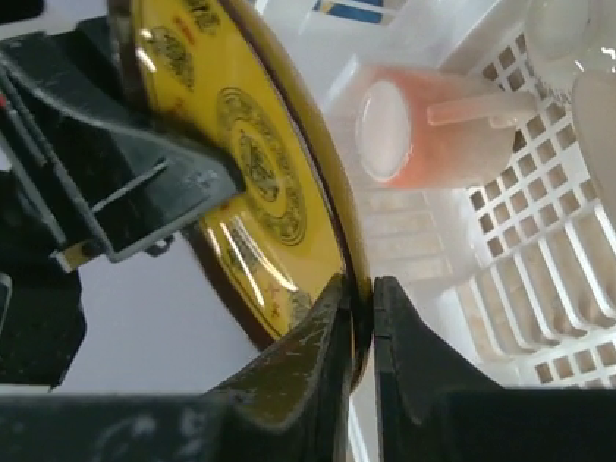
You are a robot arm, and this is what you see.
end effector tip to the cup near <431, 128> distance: 245 mm
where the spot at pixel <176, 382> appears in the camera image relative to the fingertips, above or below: Below
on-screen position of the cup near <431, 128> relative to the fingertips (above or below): Above
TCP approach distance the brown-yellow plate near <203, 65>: 72 mm
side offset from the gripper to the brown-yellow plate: Left: 54 mm
